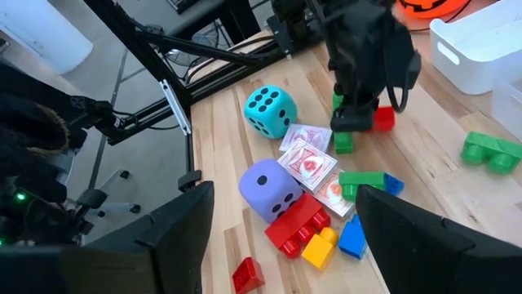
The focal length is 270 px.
> Left or right: which way does the teal die at (271, 109) travel to reach the green brick at (486, 148) in this shot?
Right.
> Determine whether the gripper fingers lie to the left or right of the blue brick at (352, 241) in image coordinates.
Left.
> Hey, if I want the gripper to keep clear of the blue brick at (352, 241), should it head down or up in the picture?
Up.
> Taking the blue brick at (352, 241) as the starting point, is the green brick at (486, 148) up or down in the frame?
Up.
